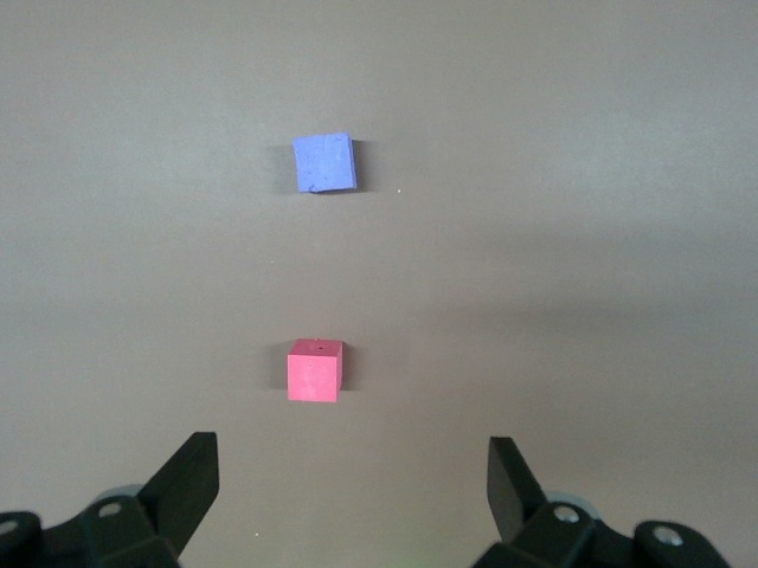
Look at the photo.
are the fingers sitting to the right of the pinkish-red cube at (314, 360)?
Yes
Would you say the claw sits to the left of the purple-blue cube at (325, 154)?
No
If someone slid the purple-blue cube at (325, 154) over to the pinkish-red cube at (314, 360), would it travel up or down in the frame?
Down
